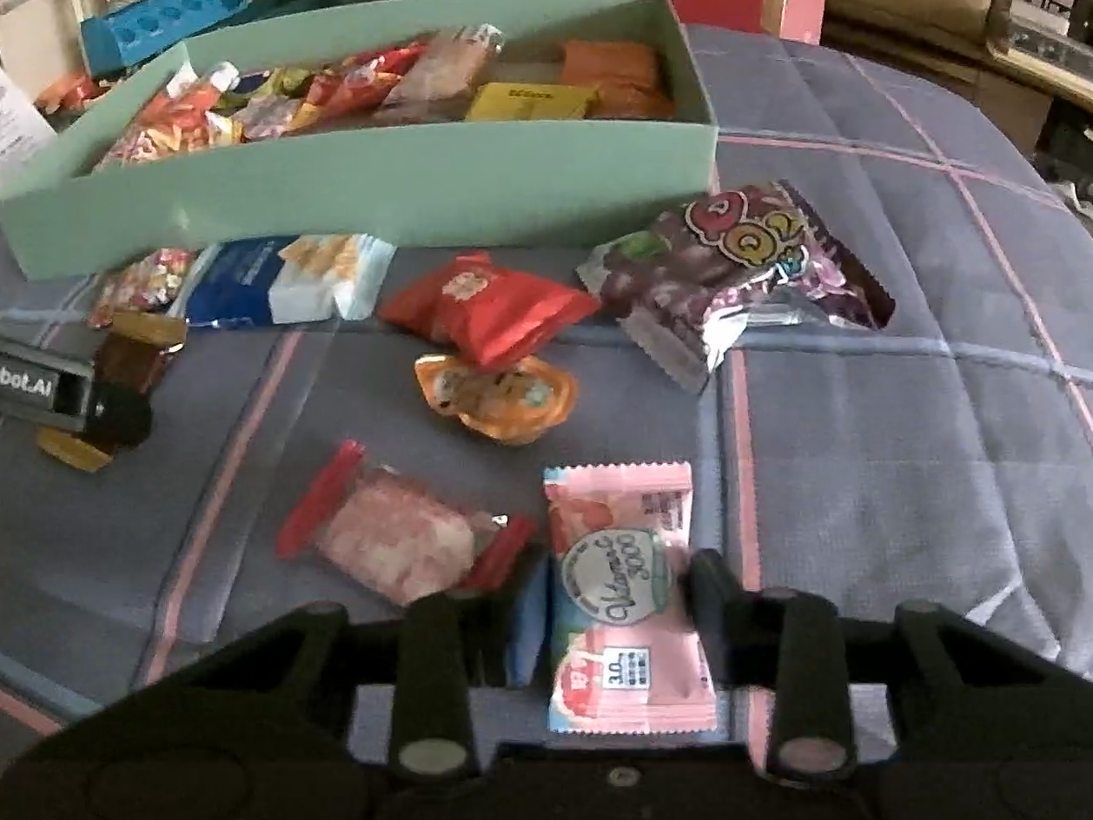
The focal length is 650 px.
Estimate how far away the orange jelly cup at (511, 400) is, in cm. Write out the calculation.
Actual span ≈ 4.7 cm
Edge pixels: (423, 399), (575, 402)
Span in the image = √((575 − 423)² + (402 − 399)²) = 152 px
Depth = focal length × actual span / span in the image = 650 × 4.7 / 152 = 20.1 cm
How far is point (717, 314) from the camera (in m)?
0.20
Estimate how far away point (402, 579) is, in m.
0.15
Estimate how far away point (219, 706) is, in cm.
5.6
